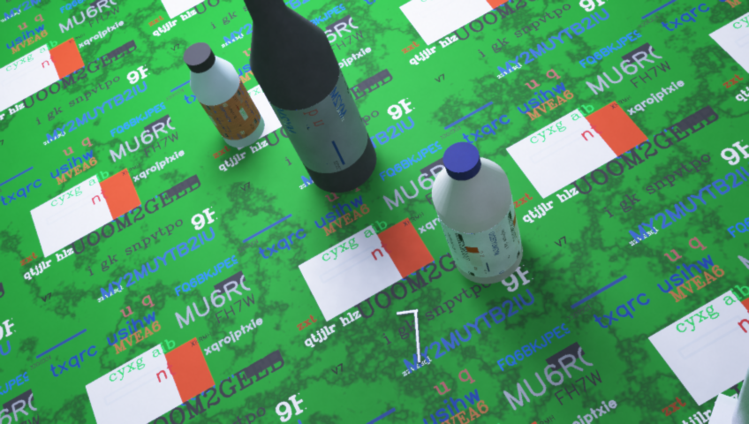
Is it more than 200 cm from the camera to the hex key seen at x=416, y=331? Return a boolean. false
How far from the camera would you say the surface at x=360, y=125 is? about 91.5 cm
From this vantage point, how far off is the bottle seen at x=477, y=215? about 76.4 cm
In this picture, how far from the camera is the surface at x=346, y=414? about 83.7 cm
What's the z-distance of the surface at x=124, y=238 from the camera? about 100.0 cm
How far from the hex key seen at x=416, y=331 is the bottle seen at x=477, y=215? about 15.3 cm
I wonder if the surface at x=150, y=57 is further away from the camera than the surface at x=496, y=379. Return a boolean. true
